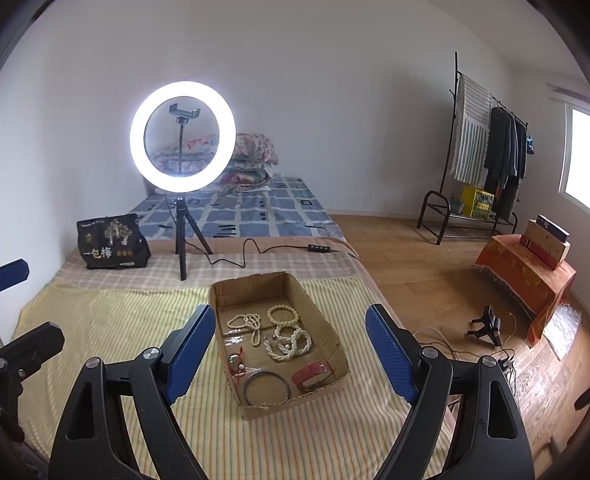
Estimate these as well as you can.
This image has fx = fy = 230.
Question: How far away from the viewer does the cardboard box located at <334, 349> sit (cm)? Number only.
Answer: 33.1

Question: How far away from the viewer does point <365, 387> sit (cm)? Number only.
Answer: 30.2

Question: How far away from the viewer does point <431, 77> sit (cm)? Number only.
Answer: 132.0

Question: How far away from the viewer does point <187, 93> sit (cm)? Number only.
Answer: 35.4

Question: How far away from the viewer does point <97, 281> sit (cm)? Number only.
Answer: 44.4

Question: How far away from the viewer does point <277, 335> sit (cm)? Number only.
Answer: 38.4

